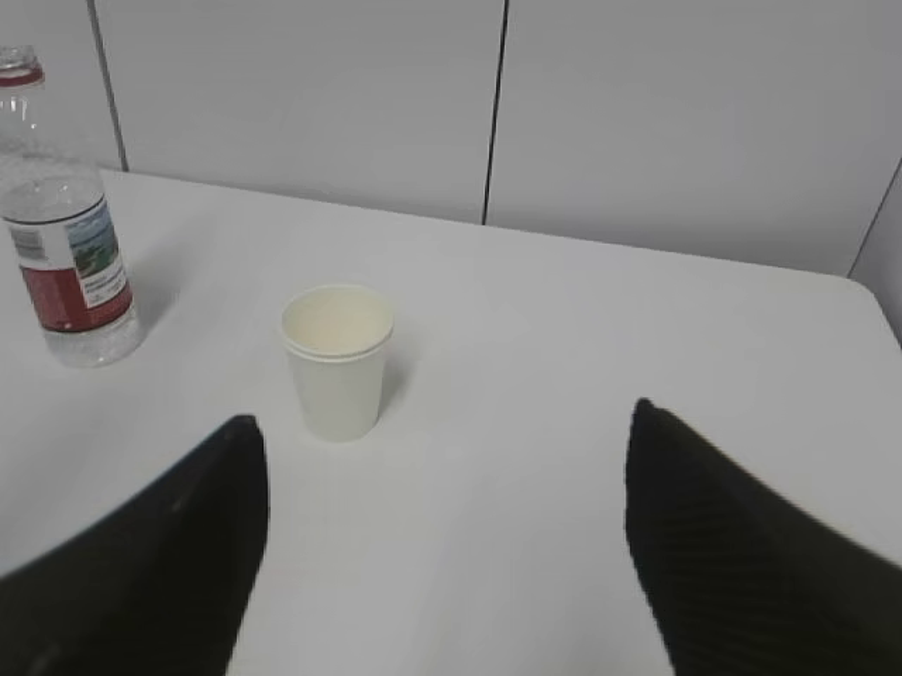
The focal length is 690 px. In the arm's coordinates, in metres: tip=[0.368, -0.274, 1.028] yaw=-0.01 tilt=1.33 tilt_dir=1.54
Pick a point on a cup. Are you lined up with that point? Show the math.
Cup: pixel (336, 359)
Spot straight below the gripper: below the picture
Offset right in the picture ~ -0.048 m
Offset up in the picture ~ 0.234 m
Picture right, in the arm's axes = (cos(yaw), sin(yaw)) = (cos(-0.01), sin(-0.01)) = (1.000, -0.010)
Picture up, in the arm's axes = (-sin(yaw), cos(yaw)) = (0.010, 1.000)
Move = offset right * picture right + offset up * picture up = -0.048 * (1.000, -0.010) + 0.234 * (0.010, 1.000) = (-0.046, 0.234) m
Target = tip + move = (0.368, -0.274) + (-0.046, 0.234) = (0.322, -0.040) m
Length of the move = sqrt((-0.046)**2 + 0.234**2) = 0.238 m
Lined up (within 0.02 m)? 0.238 >= 0.02, so no
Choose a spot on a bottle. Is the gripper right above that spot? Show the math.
Bottle: pixel (64, 240)
Spot straight below the gripper: below the picture
Offset right in the picture ~ -0.232 m
Offset up in the picture ~ 0.316 m
Picture right, in the arm's axes = (cos(yaw), sin(yaw)) = (cos(-0.01), sin(-0.01)) = (1.000, -0.010)
Picture up, in the arm's axes = (-sin(yaw), cos(yaw)) = (0.010, 1.000)
Move = offset right * picture right + offset up * picture up = -0.232 * (1.000, -0.010) + 0.316 * (0.010, 1.000) = (-0.229, 0.318) m
Target = tip + move = (0.368, -0.274) + (-0.229, 0.318) = (0.139, 0.044) m
Length of the move = sqrt((-0.229)**2 + 0.318**2) = 0.392 m
Lined up (within 0.02 m)? 0.392 >= 0.02, so no
